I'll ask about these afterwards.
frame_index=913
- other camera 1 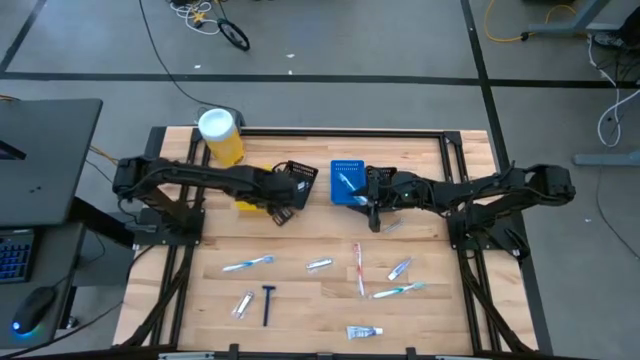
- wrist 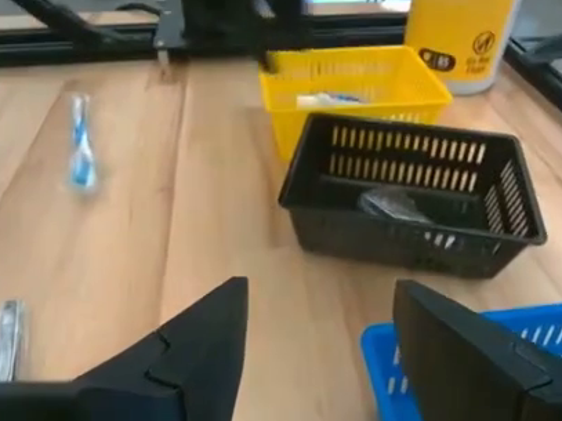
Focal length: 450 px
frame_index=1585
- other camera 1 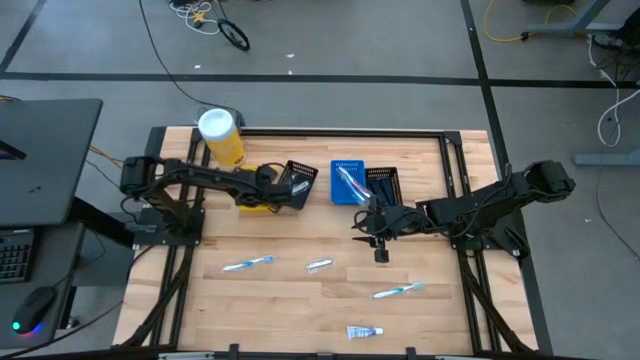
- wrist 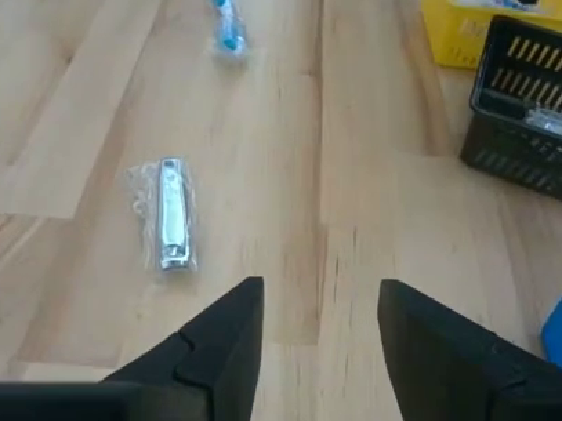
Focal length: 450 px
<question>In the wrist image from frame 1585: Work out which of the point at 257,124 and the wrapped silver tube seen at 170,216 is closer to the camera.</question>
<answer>The wrapped silver tube seen at 170,216.</answer>
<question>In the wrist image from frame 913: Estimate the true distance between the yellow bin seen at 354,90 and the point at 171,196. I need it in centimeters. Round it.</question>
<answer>22 centimetres.</answer>
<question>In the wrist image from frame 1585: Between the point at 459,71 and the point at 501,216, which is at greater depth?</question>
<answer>The point at 459,71.</answer>
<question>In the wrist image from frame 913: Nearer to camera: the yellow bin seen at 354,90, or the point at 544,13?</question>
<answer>The yellow bin seen at 354,90.</answer>
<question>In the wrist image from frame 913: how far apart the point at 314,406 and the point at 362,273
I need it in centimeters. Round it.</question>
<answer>10 centimetres.</answer>
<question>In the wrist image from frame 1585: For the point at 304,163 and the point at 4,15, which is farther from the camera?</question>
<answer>The point at 4,15.</answer>
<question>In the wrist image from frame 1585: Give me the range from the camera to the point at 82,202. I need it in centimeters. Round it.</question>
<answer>26 centimetres.</answer>
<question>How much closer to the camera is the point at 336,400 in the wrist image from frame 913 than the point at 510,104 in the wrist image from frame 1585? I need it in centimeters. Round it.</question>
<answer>10 centimetres.</answer>
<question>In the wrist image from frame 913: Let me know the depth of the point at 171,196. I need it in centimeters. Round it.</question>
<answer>36 centimetres.</answer>
